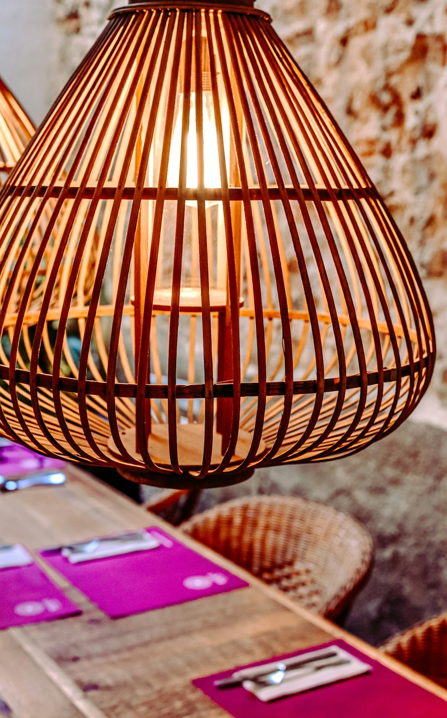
Between the silver fork near 296,673 and the magenta placemat near 146,576, the more distant from the lens is the magenta placemat.
Relative to the camera, the horizontal wooden band near 197,193 sits at a depth of four feet.
